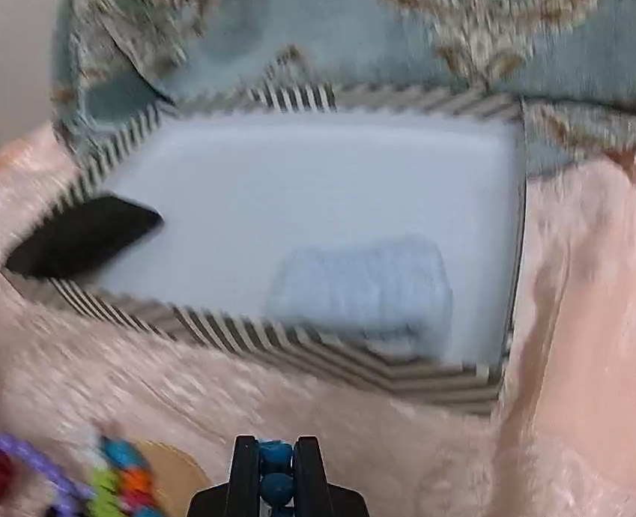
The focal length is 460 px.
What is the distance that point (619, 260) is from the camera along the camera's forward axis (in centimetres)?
21.1

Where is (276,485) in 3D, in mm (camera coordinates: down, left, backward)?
(57, 10, -106)

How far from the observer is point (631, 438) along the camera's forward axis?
0.15 metres

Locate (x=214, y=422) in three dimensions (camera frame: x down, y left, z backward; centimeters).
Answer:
(7.5, 4.7, -19.8)

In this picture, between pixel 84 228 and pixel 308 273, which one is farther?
pixel 84 228

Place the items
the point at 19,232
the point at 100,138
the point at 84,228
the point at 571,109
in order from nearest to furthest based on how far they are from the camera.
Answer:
1. the point at 84,228
2. the point at 571,109
3. the point at 19,232
4. the point at 100,138

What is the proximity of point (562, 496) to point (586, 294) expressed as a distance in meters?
0.10

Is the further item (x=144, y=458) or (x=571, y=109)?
(x=571, y=109)

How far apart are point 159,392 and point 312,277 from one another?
0.10 metres

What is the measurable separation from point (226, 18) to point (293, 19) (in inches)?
2.66

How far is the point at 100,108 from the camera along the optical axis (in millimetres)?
451

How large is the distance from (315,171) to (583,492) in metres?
0.26

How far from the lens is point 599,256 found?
21.1 cm

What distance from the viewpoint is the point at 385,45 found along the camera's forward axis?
0.36 m

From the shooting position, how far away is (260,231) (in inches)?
11.54

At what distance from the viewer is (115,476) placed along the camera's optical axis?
0.17 meters

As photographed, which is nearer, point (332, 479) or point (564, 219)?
point (332, 479)

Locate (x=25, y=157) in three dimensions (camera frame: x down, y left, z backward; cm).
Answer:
(-14.6, 36.9, -50.4)

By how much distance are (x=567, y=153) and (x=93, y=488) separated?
13.78 inches

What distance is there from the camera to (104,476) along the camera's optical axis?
169 millimetres

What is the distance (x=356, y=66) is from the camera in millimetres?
371

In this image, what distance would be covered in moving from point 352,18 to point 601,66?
0.21 meters

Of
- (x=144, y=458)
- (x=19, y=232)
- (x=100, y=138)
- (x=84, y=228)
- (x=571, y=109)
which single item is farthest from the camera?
(x=100, y=138)
